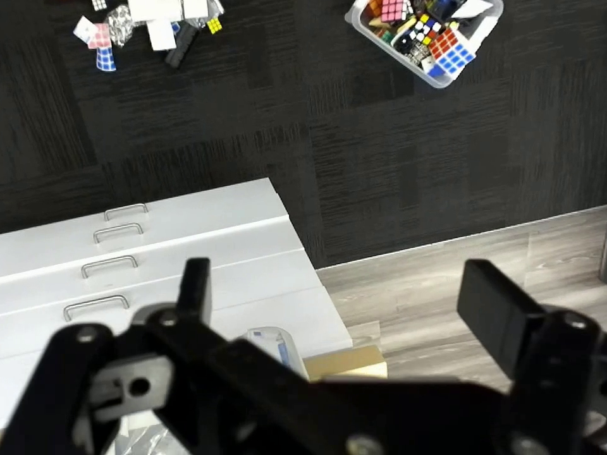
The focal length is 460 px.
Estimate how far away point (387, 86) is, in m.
1.35
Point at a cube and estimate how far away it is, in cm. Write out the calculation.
Pixel: (451, 48)
Edges: (437, 37), (464, 66)
Span in the image = sqrt((464 - 437)**2 + (66 - 37)**2) = 40 px
Physical span ~ 11.0 cm
Depth = focal length * physical span / span in the image = 460 * 11.0 / 40 = 126.5 cm
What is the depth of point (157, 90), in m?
1.28
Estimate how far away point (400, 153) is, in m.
1.45
